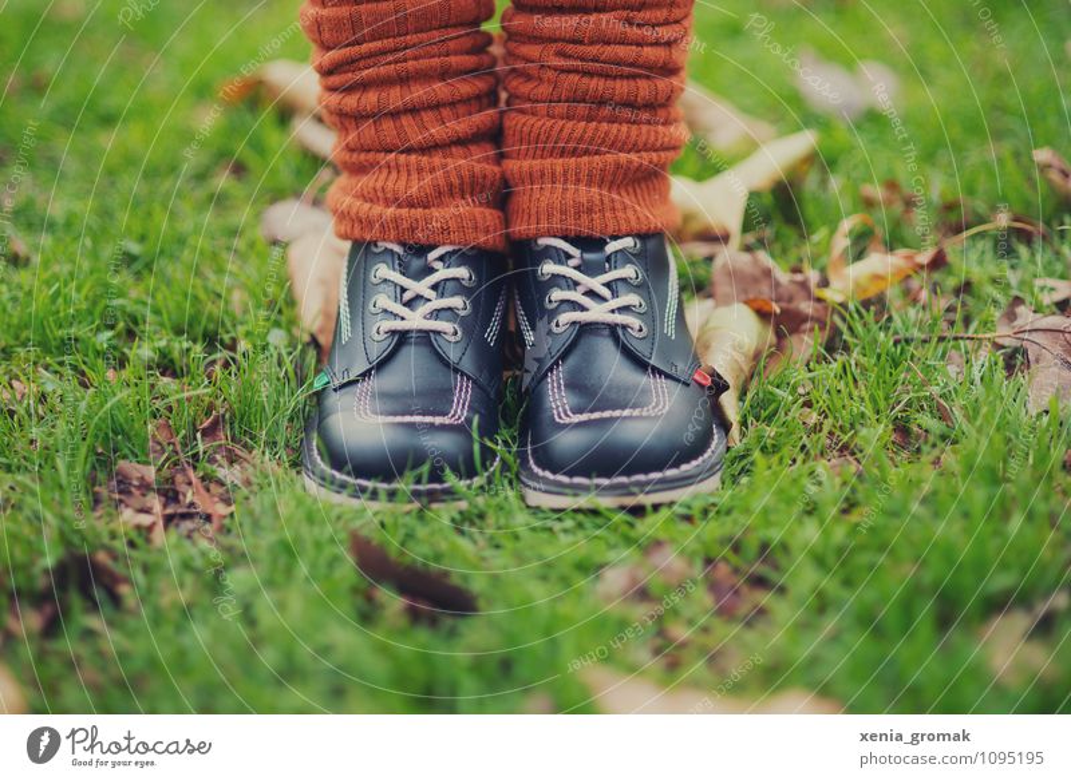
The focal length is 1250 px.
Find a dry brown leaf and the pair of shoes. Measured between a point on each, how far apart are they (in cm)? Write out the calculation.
Dry brown leaf: at (691, 699), depth ≈ 55.7 cm
Pair of shoes: at (572, 375), depth ≈ 64.1 cm
Difference in the image plane ≈ 15.3 cm
Depth difference = 64.1 − 55.7 = 8.4 cm
Straight-line distance = √(difference in the image plane² + depth difference²) = √(15.3² + 8.4²) = 17.5 cm
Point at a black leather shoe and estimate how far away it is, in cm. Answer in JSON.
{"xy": [611, 377], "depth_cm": 63.6}
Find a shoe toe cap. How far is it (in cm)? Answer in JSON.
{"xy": [394, 448], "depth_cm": 61.2}
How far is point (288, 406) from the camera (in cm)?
66.4
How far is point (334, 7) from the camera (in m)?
0.632
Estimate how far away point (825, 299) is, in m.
0.717
